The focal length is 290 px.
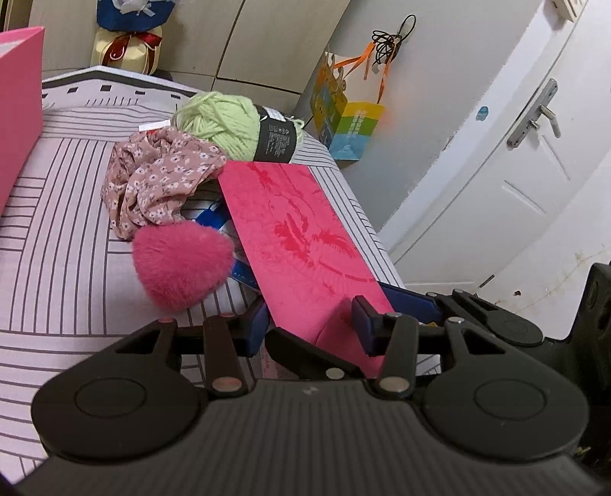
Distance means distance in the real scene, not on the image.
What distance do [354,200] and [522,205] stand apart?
83.1 centimetres

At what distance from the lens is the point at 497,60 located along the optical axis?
1.305 ft

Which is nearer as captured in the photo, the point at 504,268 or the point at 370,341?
the point at 370,341

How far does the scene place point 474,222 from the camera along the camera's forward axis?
2.579 feet

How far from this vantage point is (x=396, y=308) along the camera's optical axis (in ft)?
0.631

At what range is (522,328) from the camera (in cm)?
13.5

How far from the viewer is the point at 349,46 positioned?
824mm

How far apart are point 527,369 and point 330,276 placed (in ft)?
0.442

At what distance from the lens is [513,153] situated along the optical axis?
586 millimetres

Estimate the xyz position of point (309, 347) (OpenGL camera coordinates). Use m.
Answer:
(0.001, -0.051, -0.121)

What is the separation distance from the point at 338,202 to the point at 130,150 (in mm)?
237

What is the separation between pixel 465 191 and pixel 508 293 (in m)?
0.956

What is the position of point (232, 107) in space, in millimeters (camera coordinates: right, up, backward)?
(-62, 105, -212)

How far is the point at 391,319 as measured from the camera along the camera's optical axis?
0.360 feet

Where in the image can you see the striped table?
[57, 267]

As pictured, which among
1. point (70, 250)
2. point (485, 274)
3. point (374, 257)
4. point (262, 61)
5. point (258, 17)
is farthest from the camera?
point (485, 274)

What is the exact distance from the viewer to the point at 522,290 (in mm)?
1143

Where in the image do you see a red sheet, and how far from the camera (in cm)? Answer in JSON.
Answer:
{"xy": [297, 236], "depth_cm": 18.4}

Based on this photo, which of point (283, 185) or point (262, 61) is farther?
point (262, 61)
